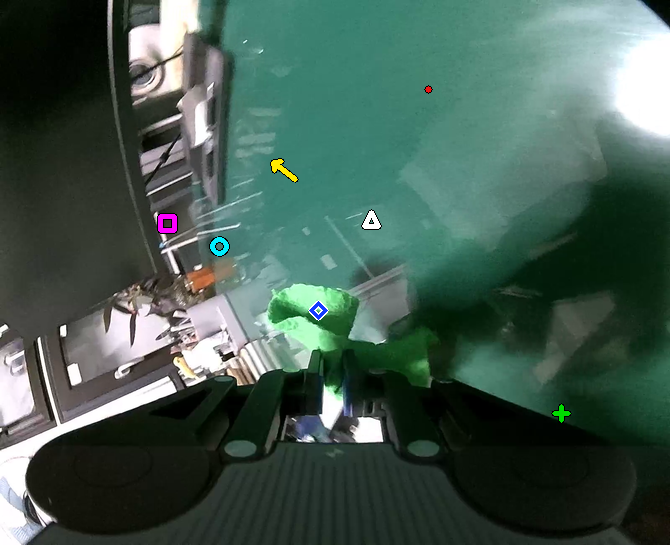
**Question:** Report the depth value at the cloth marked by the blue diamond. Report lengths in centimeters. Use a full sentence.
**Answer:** In camera coordinates, the cloth marked by the blue diamond has a depth of 14.2 cm.

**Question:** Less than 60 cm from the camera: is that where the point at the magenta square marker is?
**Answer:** No

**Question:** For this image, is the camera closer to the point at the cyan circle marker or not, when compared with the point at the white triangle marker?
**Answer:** No

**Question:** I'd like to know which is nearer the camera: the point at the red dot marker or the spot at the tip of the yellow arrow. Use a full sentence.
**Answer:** Of the point at the red dot marker and the spot at the tip of the yellow arrow, the one in front from the camera's view is the point at the red dot marker.

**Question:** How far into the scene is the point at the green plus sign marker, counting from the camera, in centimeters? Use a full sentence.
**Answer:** Judging by eye, the point at the green plus sign marker is 11.6 cm from the camera.

